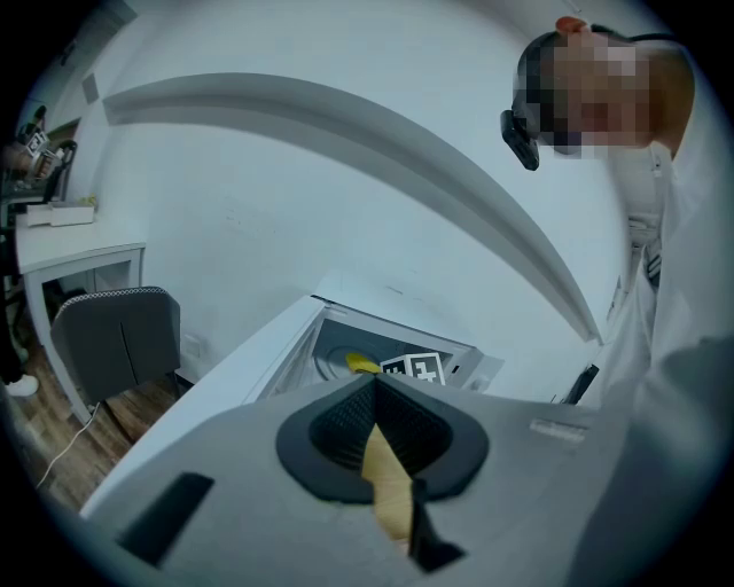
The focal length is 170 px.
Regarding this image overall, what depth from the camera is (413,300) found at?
69.1 cm

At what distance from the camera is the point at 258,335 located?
0.408ft

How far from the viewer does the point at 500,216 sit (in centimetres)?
62.9

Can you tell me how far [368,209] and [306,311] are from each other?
1.627 ft

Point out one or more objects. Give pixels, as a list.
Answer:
- grey chair (122, 339)

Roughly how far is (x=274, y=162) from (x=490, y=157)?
0.736m

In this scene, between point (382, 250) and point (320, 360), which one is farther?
point (382, 250)

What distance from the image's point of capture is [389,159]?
1.752 ft

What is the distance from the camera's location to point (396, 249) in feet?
2.061

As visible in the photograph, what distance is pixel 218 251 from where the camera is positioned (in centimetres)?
53.1

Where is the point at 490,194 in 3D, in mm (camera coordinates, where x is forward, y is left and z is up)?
(530, -458, 372)

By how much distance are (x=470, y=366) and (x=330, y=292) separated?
337 millimetres

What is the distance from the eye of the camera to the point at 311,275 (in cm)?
60.8

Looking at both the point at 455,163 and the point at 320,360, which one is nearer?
the point at 320,360

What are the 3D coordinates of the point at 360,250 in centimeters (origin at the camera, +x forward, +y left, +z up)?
(61.2, 3.3, 14.8)

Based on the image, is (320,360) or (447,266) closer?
(320,360)

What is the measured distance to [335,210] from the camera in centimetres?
56.1

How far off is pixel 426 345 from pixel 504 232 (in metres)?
0.735
